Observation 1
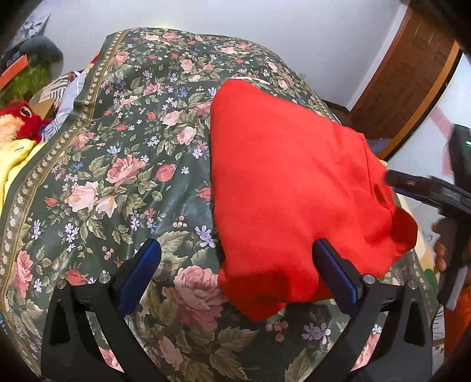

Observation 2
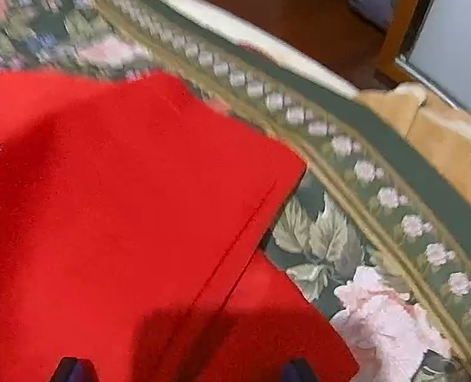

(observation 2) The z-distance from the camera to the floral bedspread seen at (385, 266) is 17 cm.
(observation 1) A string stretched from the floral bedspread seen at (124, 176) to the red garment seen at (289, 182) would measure 21 cm.
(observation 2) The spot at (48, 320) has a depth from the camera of 11 cm.
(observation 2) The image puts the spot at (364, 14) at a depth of 130 cm.
